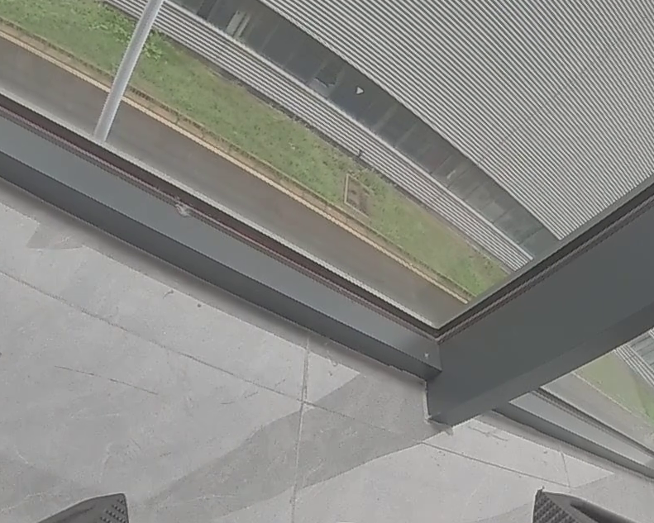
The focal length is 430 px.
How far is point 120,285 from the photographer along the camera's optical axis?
514 mm

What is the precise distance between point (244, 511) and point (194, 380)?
16.8 centimetres

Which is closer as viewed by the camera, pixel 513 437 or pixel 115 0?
pixel 115 0

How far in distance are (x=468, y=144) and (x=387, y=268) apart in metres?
0.248

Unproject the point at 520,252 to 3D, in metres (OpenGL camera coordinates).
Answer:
(0.315, 0.017, -0.664)

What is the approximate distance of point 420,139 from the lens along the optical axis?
0.537 m

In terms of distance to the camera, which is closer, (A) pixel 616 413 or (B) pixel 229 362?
(B) pixel 229 362

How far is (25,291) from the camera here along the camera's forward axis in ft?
1.412

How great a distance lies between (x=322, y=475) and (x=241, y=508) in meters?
0.130

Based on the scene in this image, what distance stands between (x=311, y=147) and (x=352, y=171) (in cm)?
6.6

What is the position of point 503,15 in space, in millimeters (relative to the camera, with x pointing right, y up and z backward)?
(192, 273, -417)

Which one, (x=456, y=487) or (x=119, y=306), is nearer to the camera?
(x=119, y=306)

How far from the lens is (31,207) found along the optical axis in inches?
19.29

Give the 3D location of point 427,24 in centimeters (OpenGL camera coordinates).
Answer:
(11.0, 26.2, -43.3)

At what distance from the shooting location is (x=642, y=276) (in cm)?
50.8

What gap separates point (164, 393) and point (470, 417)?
0.519m

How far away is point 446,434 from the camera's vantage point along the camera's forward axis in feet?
2.400

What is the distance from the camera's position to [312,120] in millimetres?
526

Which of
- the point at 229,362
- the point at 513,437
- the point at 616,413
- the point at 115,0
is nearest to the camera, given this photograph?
the point at 115,0

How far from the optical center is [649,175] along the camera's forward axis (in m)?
0.541

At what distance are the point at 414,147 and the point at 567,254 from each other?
0.316m

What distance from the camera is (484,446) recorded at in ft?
2.546

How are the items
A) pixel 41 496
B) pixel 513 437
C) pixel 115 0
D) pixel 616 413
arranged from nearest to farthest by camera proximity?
1. pixel 41 496
2. pixel 115 0
3. pixel 513 437
4. pixel 616 413
